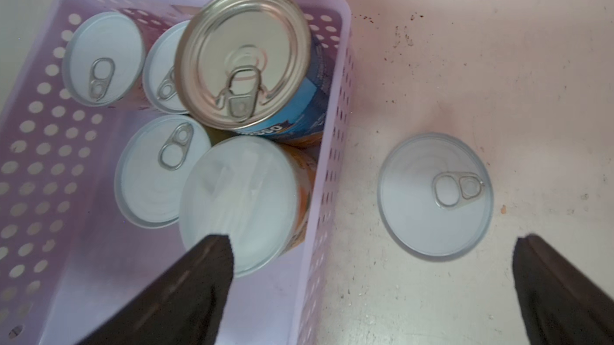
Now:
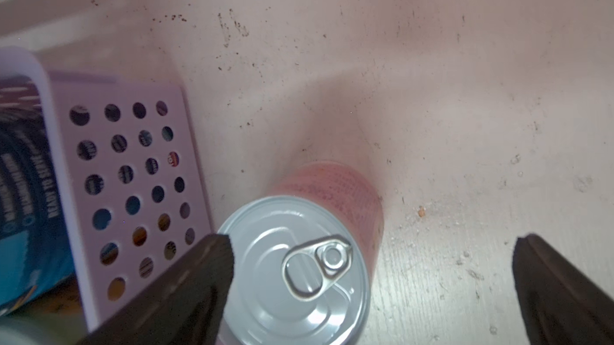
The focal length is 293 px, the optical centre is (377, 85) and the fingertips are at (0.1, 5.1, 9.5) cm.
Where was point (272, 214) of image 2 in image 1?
[434, 145]
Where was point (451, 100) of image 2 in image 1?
[544, 139]
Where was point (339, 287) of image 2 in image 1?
[468, 209]
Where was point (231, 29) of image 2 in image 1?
[402, 38]
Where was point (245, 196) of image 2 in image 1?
[372, 150]
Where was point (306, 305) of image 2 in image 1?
[441, 213]
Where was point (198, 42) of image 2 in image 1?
[376, 38]
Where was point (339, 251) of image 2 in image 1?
[475, 185]
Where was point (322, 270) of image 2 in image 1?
[460, 193]
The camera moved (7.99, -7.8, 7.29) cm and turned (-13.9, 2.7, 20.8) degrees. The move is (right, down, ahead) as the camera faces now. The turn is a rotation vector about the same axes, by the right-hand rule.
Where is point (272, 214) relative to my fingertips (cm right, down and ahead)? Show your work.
Match in image 1: (434, 145)
Lens distortion: small
With the camera's turn undone = (434, 145) rotated by (13.9, -2.7, -20.8) degrees = (424, 53)
Disparity in y = 53 - 214 = -161 px
Pixels from centre = 53 - 85 = -32 px
Depth = (focal length * move down - pixels from centre * move ahead) / disparity = (293 * (-7.8) - (-32) * 7.29) / (-161) = (-2285.4 - (-233.28)) / (-161) = -2052.12 / (-161) = 12.7 cm
Right of the camera: about -4.6 cm
Down from the camera: about 5.3 cm
From the fingertips = (right, down, depth) - fingertips = (-4.6, 5.3, 12.7) - (0.1, 5.1, 9.5) = (-4.7, 0.2, 3.2) cm
Between the fingers? no
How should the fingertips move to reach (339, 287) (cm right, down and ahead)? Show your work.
Match in image 1: (468, 209)
Lens distortion: small
With the camera's turn undone = (468, 209) rotated by (13.9, -2.7, -20.8) degrees = (472, 98)
Disparity in y = 98 - 287 = -189 px
Pixels from centre = 98 - 85 = 13 px
Depth = (focal length * move down - pixels from centre * move ahead) / disparity = (293 * (-7.8) - 13 * 7.29) / (-189) = (-2285.4 - 94.77) / (-189) = -2380.17 / (-189) = 12.6 cm
Right of the camera: about -1.6 cm
Down from the camera: about 8.1 cm
From the fingertips = (right, down, depth) - fingertips = (-1.6, 8.1, 12.6) - (0.1, 5.1, 9.5) = (-1.7, 3.0, 3.1) cm
Between the fingers? no
